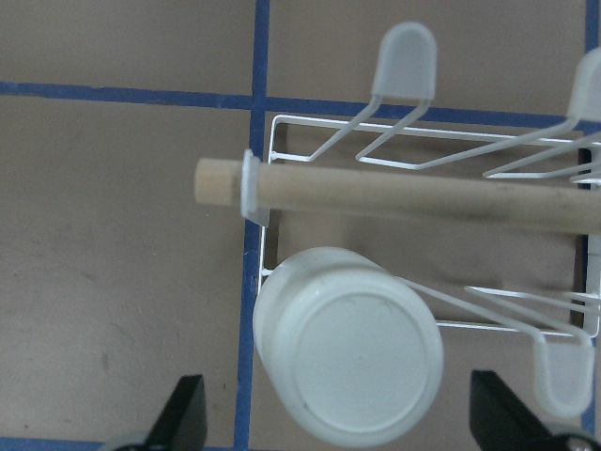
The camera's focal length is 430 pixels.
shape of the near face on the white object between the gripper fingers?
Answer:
round, like a disc
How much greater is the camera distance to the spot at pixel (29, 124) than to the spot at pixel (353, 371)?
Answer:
The spot at pixel (29, 124) is 15.6 cm farther back.
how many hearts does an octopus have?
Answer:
three
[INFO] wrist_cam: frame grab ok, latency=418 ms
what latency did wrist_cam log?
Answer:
418 ms
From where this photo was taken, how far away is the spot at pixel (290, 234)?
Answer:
Approximately 29.5 cm.
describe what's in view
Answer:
A white cylindrical object sits between two dark gripper fingers, with a wooden dowel and a white wire rack with rounded tabs, over a brown surface with a grid of blue lines.
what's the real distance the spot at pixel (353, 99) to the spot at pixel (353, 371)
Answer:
21.0 cm
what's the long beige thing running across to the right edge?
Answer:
It's a wooden dowel.
